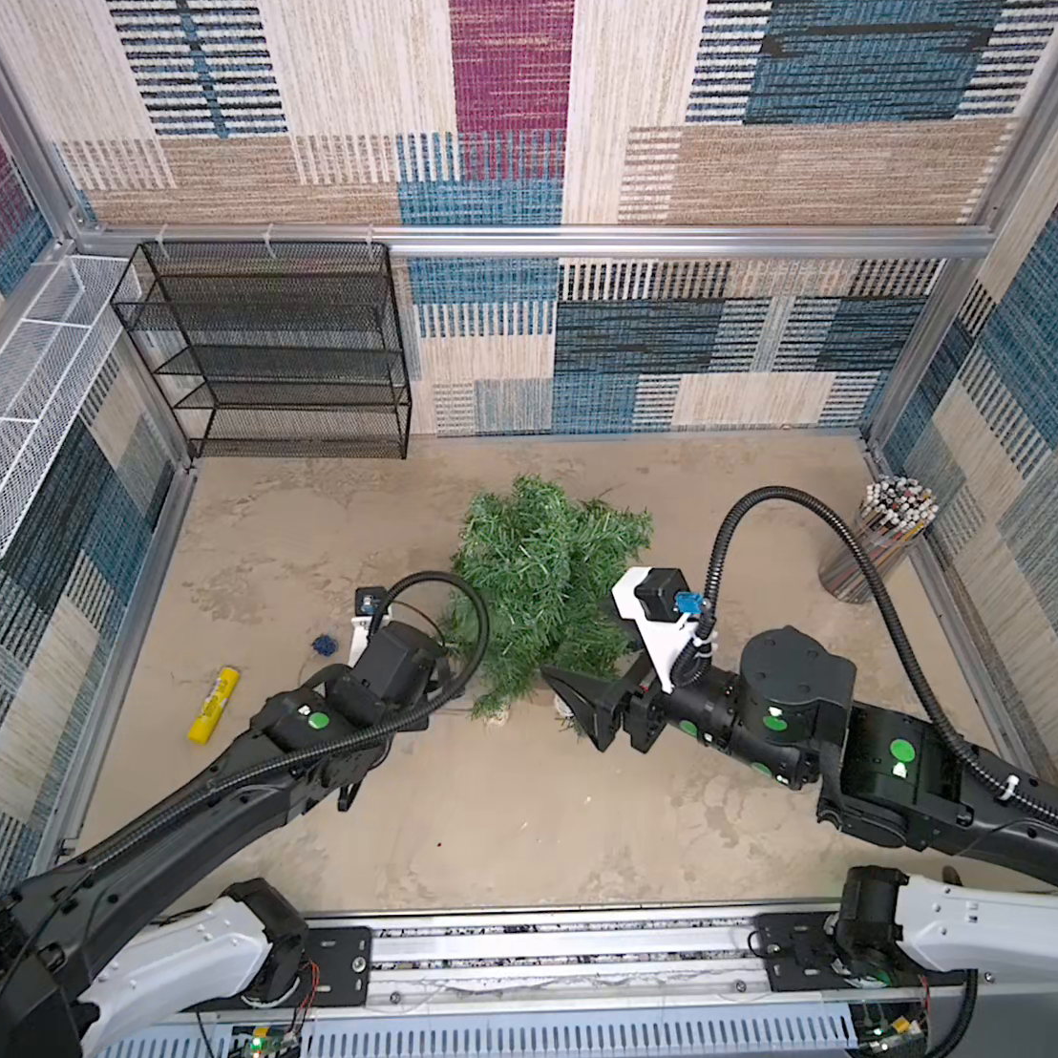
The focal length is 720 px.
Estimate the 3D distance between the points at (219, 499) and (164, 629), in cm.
23.2
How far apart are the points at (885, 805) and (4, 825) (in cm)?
90.2
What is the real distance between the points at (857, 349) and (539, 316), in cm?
51.0
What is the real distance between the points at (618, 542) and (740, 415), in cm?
65.3
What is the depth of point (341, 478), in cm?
118.7
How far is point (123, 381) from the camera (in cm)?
109.5
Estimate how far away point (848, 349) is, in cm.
114.6
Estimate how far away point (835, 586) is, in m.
1.023
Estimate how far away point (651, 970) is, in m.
0.752
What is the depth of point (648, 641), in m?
0.534
